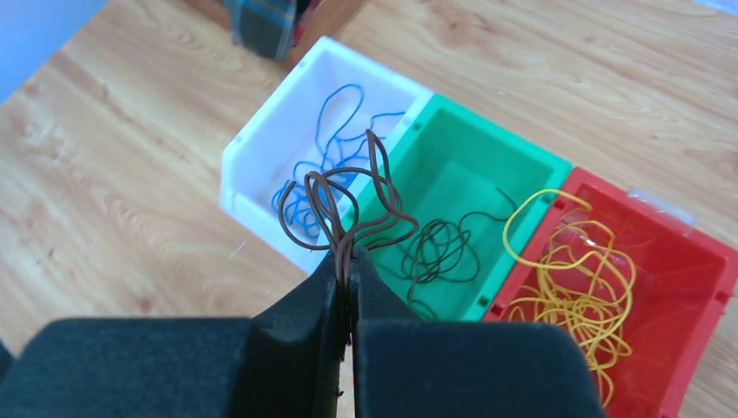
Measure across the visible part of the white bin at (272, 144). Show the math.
Physical size ≈ 18.5 cm
Opposite edges: (254, 232), (370, 59)
Size in pixels = √((370 - 254)² + (232 - 59)²) = 208 px
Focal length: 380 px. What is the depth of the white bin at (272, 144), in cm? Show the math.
Distance = focal length × physical size / size in pixels = 380 × 18.5 / 208 = 33.8 cm
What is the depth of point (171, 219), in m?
0.390
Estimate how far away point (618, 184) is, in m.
0.345
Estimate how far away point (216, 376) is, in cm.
3.1
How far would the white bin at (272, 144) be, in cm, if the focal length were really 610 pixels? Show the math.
Distance = focal length × physical size / size in pixels = 610 × 18.5 / 208 = 54.3 cm
